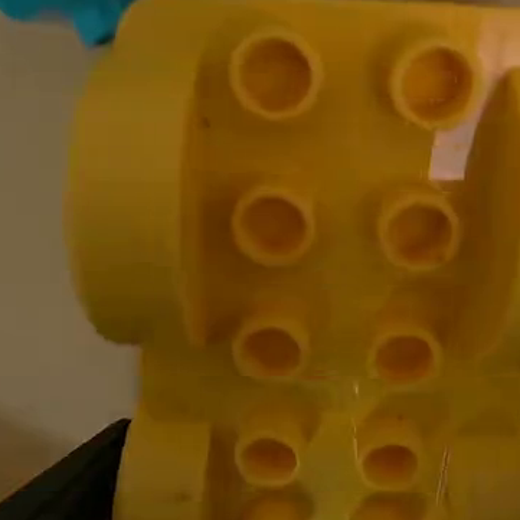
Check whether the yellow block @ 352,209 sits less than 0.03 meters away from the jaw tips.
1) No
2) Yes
1)

